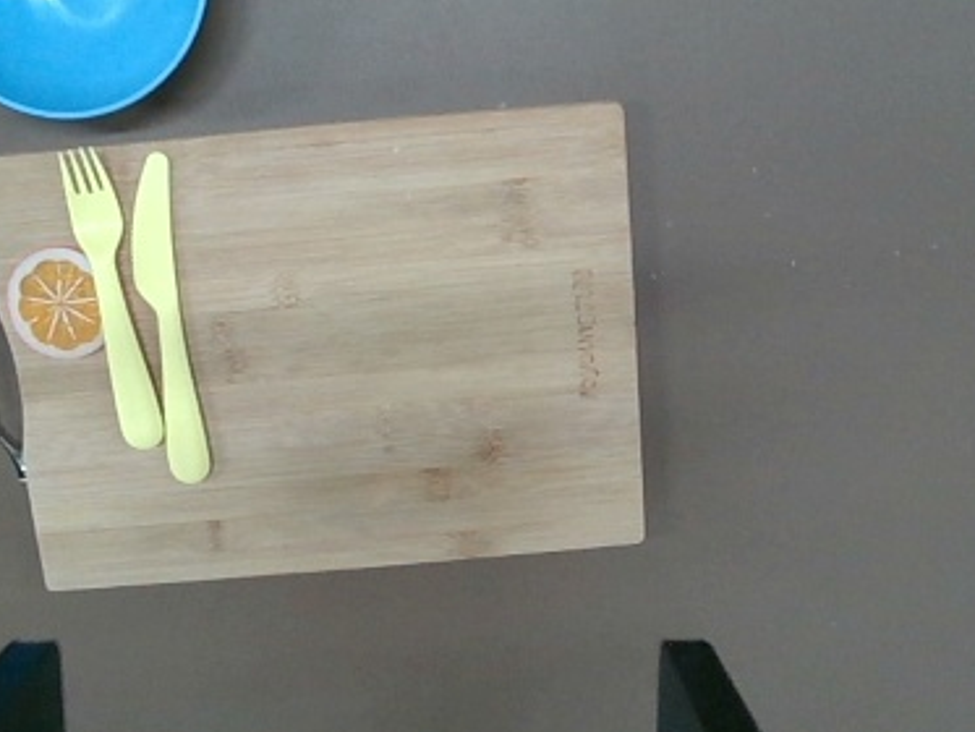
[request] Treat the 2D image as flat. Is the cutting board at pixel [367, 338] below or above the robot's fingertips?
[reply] above
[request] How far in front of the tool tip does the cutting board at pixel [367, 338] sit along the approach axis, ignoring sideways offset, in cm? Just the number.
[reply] 36.5
